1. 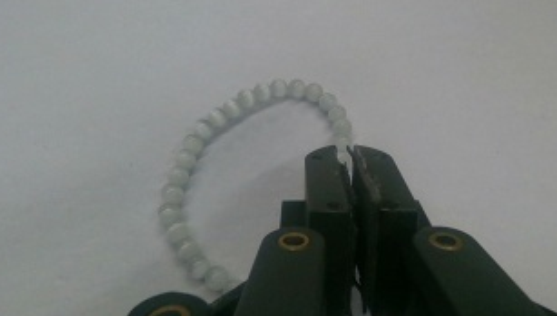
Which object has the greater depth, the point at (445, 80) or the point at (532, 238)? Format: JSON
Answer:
{"result": "point at (445, 80)"}
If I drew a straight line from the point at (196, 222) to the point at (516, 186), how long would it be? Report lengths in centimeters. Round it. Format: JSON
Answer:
{"result_cm": 9}
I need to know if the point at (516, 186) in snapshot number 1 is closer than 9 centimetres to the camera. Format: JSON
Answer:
{"result": false}
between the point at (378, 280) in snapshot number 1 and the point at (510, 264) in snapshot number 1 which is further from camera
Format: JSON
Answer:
{"result": "point at (510, 264) in snapshot number 1"}
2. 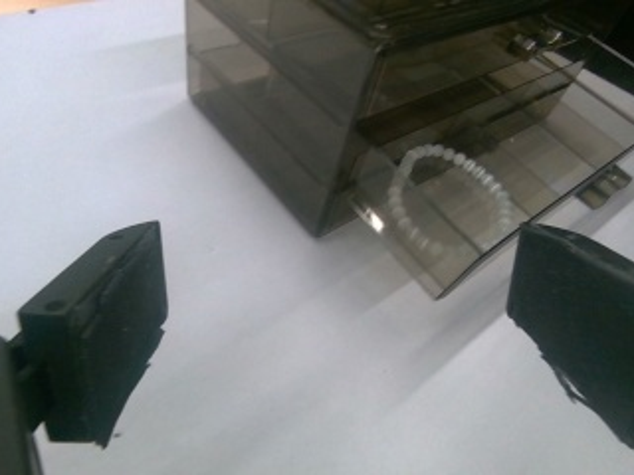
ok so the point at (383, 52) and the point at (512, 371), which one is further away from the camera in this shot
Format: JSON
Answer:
{"result": "point at (512, 371)"}
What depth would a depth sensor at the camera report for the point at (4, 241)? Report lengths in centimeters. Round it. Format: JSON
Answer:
{"result_cm": 18}
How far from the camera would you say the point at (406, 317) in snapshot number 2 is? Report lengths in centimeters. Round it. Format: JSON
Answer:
{"result_cm": 20}
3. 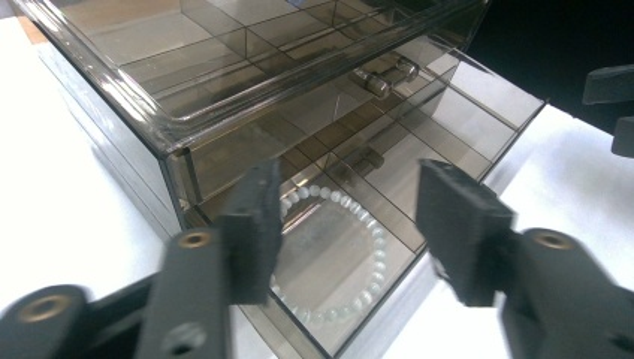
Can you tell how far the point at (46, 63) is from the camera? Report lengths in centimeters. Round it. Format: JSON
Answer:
{"result_cm": 16}
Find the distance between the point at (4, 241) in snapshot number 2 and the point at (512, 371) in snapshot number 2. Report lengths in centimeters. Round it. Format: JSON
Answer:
{"result_cm": 23}
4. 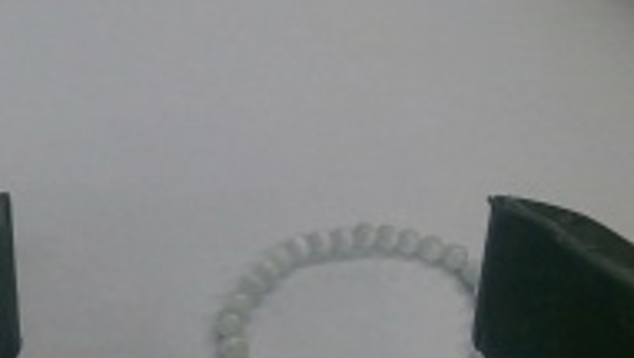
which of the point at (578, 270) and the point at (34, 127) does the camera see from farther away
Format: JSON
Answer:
{"result": "point at (34, 127)"}
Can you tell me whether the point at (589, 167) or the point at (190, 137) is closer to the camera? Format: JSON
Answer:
{"result": "point at (190, 137)"}
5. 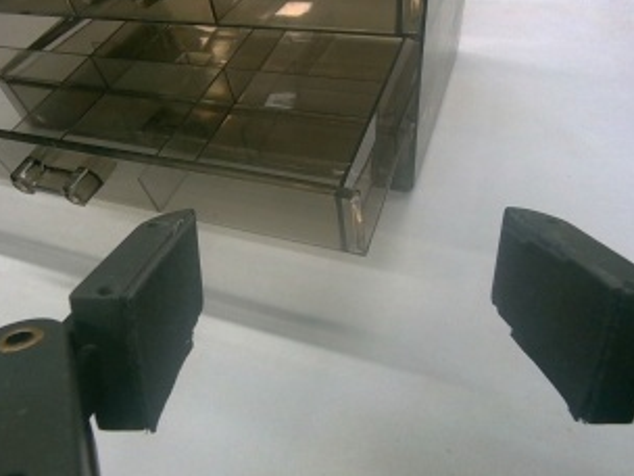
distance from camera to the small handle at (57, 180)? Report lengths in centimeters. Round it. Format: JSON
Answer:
{"result_cm": 16}
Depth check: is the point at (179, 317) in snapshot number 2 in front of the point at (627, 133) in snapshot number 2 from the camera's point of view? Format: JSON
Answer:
{"result": true}
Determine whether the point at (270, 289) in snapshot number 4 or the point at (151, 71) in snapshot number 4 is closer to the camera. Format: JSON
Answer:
{"result": "point at (270, 289) in snapshot number 4"}
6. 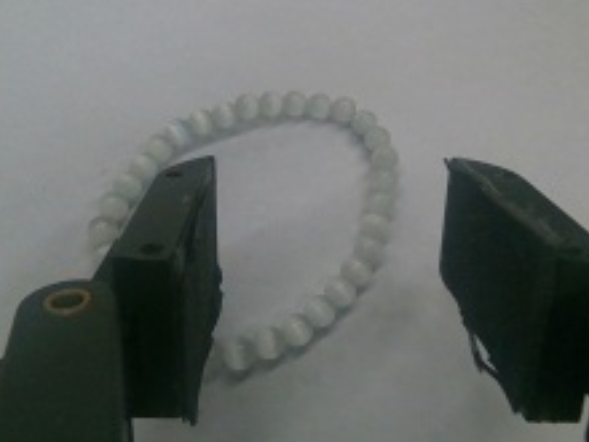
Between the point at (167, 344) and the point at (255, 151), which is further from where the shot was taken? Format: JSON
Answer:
{"result": "point at (255, 151)"}
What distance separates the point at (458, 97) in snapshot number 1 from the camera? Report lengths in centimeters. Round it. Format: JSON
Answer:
{"result_cm": 13}
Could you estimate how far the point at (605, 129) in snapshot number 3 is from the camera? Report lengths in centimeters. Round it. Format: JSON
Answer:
{"result_cm": 32}
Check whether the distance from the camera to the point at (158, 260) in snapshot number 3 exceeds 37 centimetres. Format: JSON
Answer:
{"result": false}
